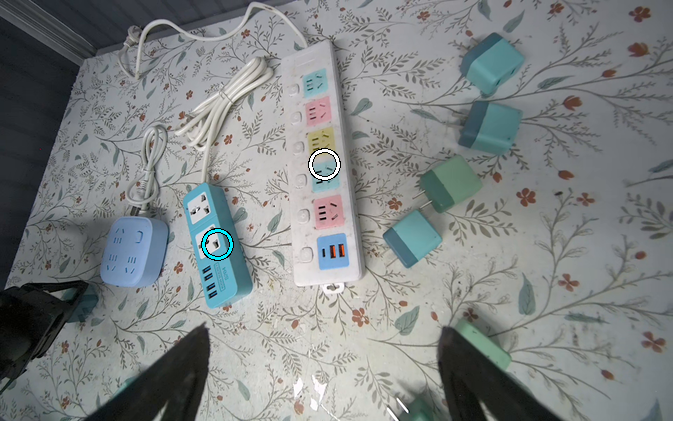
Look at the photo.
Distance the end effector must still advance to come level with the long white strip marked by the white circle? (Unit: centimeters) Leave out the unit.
21.3
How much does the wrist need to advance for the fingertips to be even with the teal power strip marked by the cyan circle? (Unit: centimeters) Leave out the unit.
19.7
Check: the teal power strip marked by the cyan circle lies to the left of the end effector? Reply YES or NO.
YES
